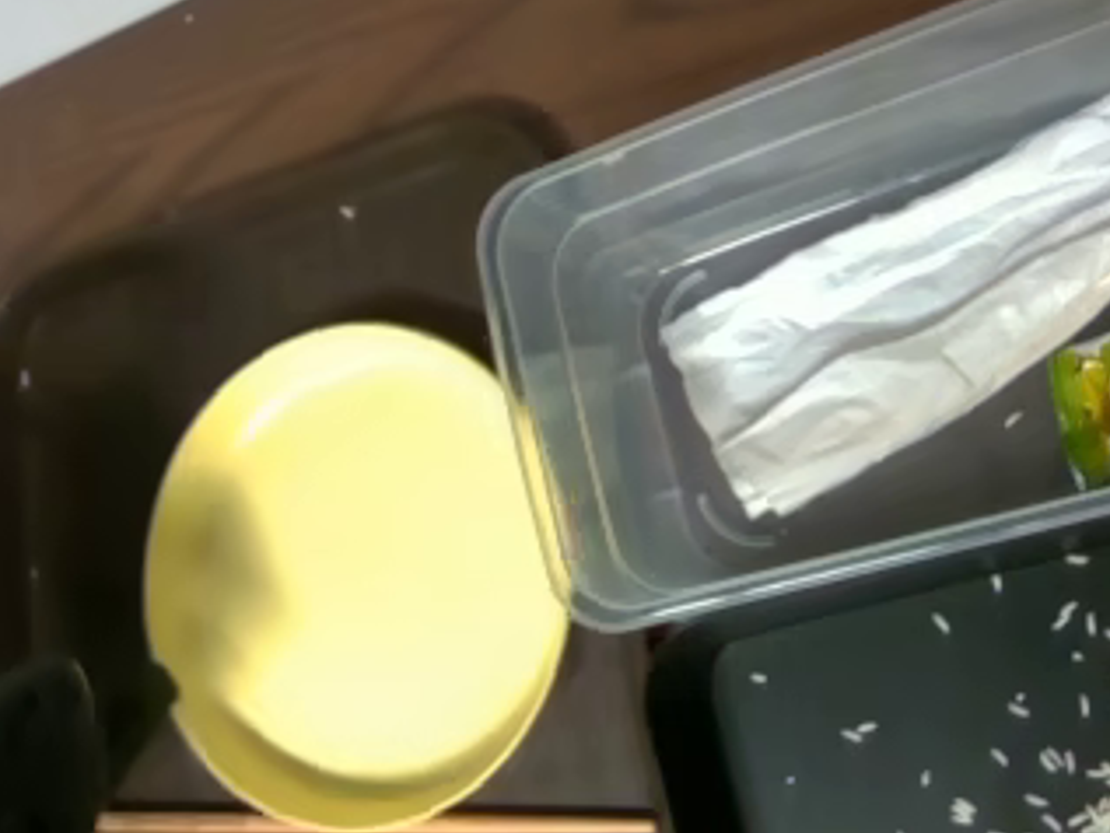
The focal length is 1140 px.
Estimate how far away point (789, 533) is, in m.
0.379
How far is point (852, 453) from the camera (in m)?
0.362
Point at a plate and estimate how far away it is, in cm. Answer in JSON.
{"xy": [358, 579], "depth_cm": 44.0}
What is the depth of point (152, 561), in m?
0.458
